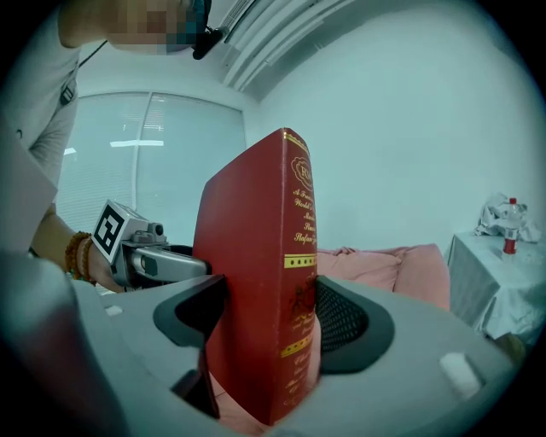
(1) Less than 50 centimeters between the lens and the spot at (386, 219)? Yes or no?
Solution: no
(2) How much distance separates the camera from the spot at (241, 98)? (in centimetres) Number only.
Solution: 136.5
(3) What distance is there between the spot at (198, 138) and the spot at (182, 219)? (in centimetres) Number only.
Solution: 80.5
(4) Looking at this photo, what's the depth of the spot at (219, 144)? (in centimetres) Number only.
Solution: 120.6
